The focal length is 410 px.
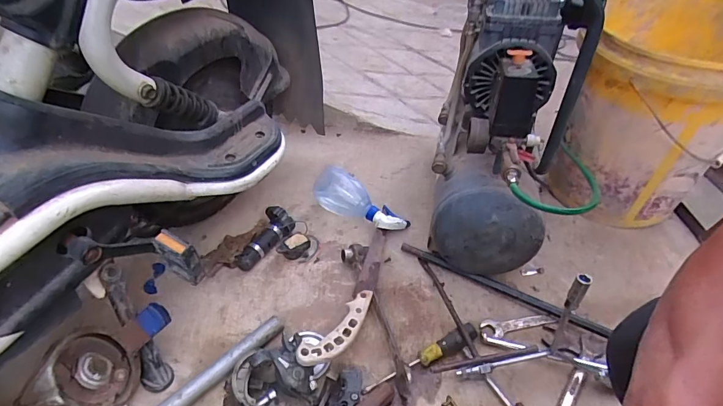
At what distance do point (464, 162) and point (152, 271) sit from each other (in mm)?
583

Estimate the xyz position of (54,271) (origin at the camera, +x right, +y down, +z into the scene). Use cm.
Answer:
(-34.6, 7.7, 46.1)

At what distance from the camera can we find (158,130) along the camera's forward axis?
564mm

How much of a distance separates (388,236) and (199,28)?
0.470m

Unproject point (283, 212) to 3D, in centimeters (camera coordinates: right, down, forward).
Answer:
(-14.9, 1.8, 78.3)

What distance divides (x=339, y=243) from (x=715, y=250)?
1.915 ft

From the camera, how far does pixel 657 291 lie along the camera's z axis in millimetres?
710

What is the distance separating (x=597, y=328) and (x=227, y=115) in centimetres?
66.4

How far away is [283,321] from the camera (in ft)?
2.169

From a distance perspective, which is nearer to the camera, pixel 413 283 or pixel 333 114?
pixel 413 283

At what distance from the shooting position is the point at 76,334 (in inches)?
21.04

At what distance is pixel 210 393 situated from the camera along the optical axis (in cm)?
57.0

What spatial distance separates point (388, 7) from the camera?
1.721 meters

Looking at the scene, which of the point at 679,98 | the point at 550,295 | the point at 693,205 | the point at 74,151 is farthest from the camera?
the point at 693,205

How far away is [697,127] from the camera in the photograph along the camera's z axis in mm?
625

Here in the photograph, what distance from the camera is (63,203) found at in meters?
0.426

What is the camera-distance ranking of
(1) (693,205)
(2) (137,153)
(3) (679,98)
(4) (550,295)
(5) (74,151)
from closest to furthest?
(5) (74,151)
(2) (137,153)
(3) (679,98)
(4) (550,295)
(1) (693,205)

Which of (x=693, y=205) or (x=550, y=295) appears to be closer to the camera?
(x=550, y=295)

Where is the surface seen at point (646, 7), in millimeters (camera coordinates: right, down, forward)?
(527, -363, 758)

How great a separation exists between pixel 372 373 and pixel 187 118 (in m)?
0.458

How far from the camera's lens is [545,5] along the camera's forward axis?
0.542 meters

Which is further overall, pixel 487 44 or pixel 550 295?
pixel 550 295

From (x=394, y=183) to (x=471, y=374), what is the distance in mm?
468
